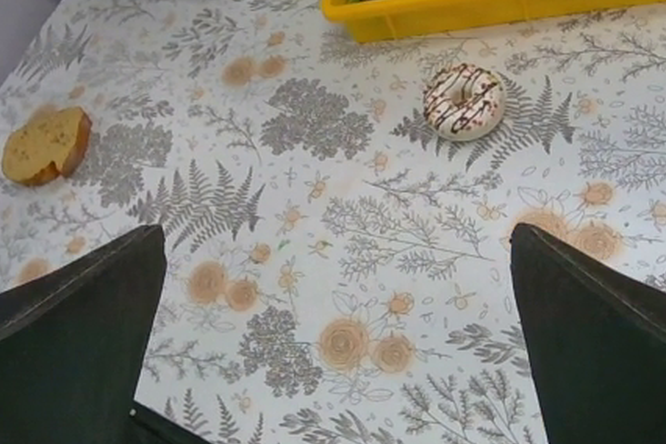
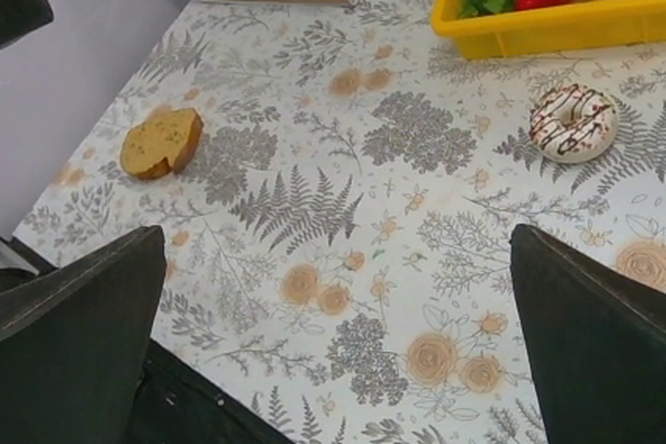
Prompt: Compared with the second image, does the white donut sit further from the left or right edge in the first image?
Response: Right.

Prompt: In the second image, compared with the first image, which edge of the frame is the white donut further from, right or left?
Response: Left.

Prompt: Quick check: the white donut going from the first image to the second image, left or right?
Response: Right.

